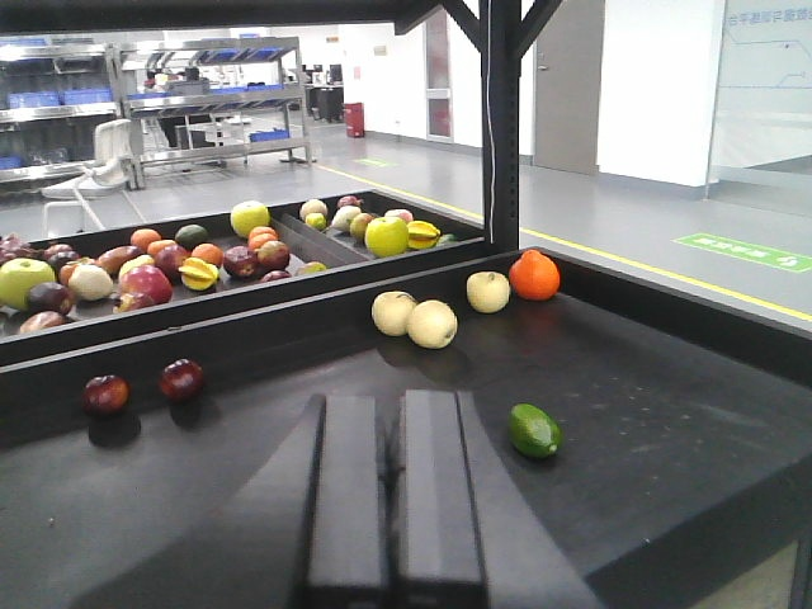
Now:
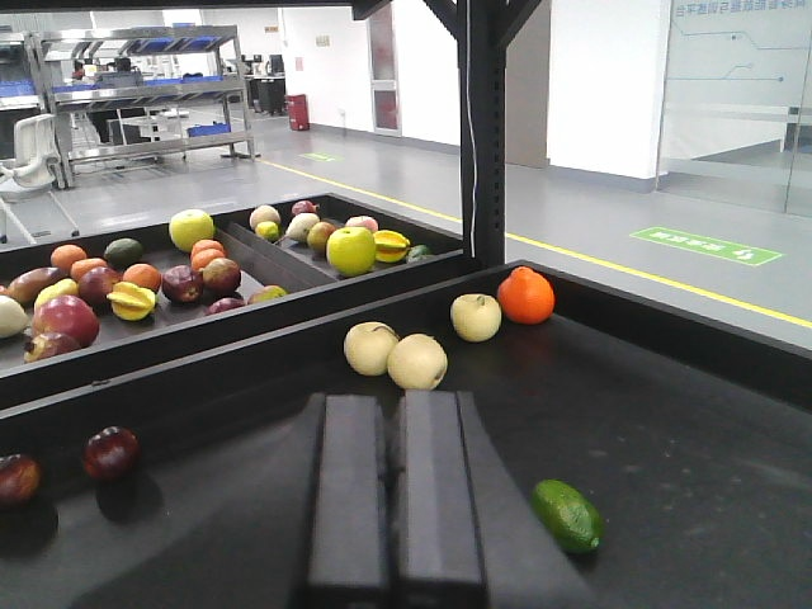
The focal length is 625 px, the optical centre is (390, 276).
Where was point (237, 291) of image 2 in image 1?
[287, 269]
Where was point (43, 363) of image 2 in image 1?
[129, 314]
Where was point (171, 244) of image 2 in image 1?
[232, 231]
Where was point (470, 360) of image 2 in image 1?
[479, 327]
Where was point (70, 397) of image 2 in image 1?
[151, 337]
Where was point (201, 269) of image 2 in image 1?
[256, 249]
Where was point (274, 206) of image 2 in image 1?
[322, 200]
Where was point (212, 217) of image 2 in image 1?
[268, 208]
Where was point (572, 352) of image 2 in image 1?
[570, 322]
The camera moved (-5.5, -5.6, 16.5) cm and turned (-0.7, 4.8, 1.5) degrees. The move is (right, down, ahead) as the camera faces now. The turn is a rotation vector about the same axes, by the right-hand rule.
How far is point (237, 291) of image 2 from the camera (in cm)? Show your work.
In image 1: (287, 269)
Lens distortion: small
Without the rotation = (287, 269) rotated by (0.7, -4.8, -1.5) degrees = (232, 265)
Parallax in y = 265 - 291 = -26 px
Pixels from centre = 265 - 276 = -11 px
Depth = (focal length · move down - pixels from centre · move ahead) / parallax = (625 · (-5.6) - (-11) · 16.5) / (-26) = (-3500 - (-181.5)) / (-26) = -3318.5 / (-26) = 127.6 cm
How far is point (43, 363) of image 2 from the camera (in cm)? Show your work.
In image 1: (129, 314)
Lens distortion: small
Without the rotation = (129, 314) rotated by (0.7, -4.8, -1.5) degrees = (66, 315)
Parallax in y = 315 - 363 = -48 px
Pixels from centre = 315 - 276 = 39 px
Depth = (focal length · move down - pixels from centre · move ahead) / parallax = (625 · (-5.6) - 39 · 16.5) / (-48) = (-3500 - 643.5) / (-48) = -4143.5 / (-48) = 86.3 cm
